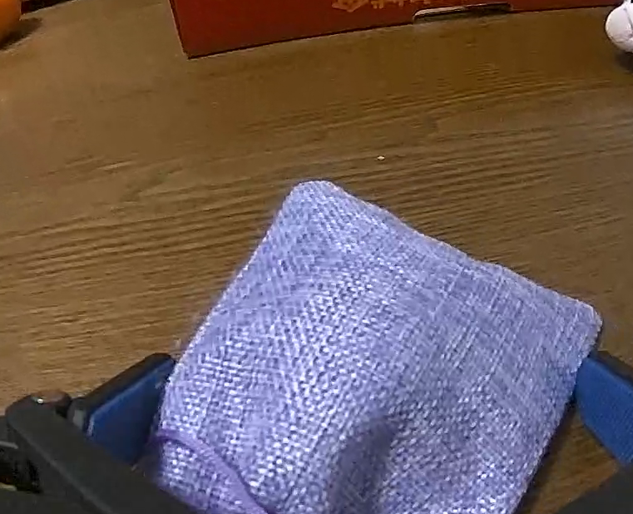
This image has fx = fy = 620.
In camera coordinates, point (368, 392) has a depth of 11.8 cm.
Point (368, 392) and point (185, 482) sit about 4.1 cm from each other.
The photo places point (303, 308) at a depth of 13.2 cm.
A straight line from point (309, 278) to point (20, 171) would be 19.7 cm long.
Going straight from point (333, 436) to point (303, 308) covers 3.0 cm.
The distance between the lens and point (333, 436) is 11.3 cm.
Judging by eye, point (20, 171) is 27.1 cm from the camera.
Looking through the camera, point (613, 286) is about 17.8 cm away.
